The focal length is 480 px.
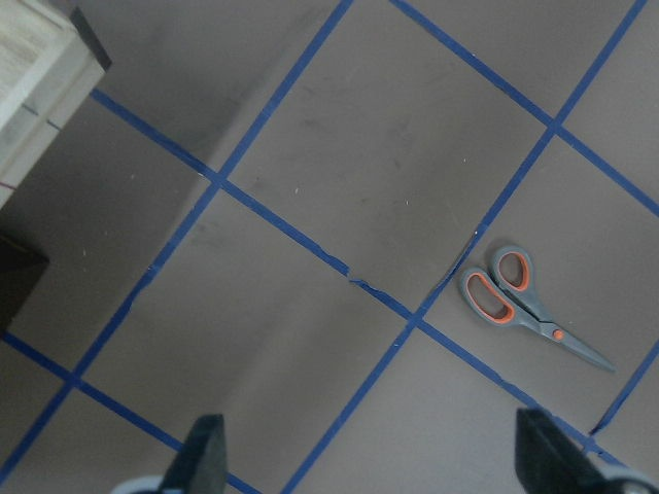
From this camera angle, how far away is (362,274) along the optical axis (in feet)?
1.556

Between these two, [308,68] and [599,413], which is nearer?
[308,68]

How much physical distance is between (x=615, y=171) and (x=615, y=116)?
5.5 centimetres

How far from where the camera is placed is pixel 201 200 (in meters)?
0.455

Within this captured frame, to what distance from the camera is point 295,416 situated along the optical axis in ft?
1.580

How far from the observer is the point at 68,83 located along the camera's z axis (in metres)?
0.321

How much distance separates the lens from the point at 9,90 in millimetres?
334

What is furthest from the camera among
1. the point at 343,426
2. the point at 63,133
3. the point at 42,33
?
the point at 343,426

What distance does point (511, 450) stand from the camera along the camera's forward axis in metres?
0.504

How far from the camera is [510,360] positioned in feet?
1.624

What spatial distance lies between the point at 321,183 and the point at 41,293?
285 mm

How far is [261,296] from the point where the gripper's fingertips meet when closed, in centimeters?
31.8

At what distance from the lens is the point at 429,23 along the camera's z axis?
458mm

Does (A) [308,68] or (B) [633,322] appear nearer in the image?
(A) [308,68]

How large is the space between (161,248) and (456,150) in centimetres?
30.2

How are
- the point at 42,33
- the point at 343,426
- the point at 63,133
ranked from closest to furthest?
the point at 42,33 < the point at 63,133 < the point at 343,426

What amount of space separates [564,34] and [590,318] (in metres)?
0.288

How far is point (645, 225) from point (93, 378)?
576mm

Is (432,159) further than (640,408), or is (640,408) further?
(640,408)

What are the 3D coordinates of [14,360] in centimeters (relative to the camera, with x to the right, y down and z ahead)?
(-30.1, 10.7, 45.4)

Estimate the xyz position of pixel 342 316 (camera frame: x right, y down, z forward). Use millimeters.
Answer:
(12, 67, 476)

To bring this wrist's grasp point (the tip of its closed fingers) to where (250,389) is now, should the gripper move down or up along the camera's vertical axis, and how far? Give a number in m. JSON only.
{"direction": "down", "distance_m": 0.082}

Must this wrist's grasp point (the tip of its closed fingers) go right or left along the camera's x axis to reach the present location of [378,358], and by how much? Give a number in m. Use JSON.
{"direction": "right", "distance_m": 0.036}

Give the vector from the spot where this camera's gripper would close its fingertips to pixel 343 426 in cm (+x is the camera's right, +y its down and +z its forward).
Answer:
(0.1, 12.3, 32.6)

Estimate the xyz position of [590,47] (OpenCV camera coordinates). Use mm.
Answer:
(257, -200, 472)

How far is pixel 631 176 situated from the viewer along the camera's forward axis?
48.7cm

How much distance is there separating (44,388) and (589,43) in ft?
2.067
